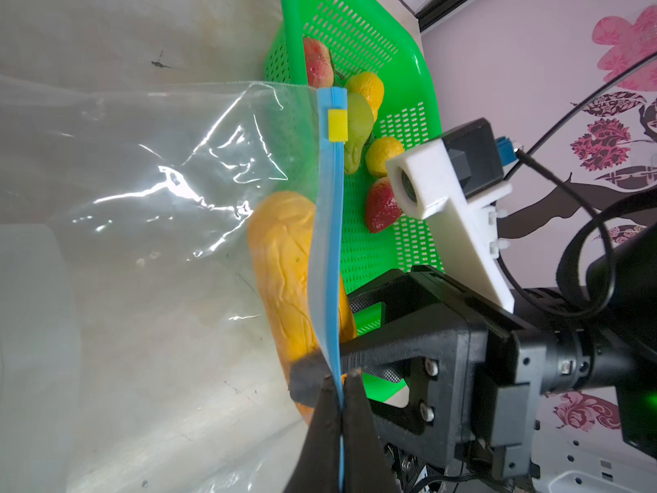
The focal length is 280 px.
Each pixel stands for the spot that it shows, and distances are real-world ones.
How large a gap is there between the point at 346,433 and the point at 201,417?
0.204 meters

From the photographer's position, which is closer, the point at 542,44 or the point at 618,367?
the point at 618,367

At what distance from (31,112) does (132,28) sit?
0.316 feet

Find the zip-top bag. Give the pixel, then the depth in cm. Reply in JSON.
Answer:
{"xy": [132, 192], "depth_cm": 20.6}

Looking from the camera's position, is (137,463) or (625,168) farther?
(625,168)

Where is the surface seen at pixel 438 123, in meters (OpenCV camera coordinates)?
(0.157, -0.165, 0.380)

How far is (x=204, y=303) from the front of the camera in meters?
0.234

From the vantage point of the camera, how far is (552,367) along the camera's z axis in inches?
5.37

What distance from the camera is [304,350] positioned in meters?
0.127

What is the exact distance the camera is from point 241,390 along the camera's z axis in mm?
249

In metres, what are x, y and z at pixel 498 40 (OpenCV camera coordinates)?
(0.369, -0.417, 0.562)

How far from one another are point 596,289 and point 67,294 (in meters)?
0.303

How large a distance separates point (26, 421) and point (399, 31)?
456 millimetres

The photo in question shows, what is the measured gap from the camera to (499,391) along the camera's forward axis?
0.109m

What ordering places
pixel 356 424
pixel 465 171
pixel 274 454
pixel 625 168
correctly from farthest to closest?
1. pixel 625 168
2. pixel 274 454
3. pixel 465 171
4. pixel 356 424

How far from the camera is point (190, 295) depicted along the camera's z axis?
8.94 inches

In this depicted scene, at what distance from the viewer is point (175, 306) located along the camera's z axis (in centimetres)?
21.9

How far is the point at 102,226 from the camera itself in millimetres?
192
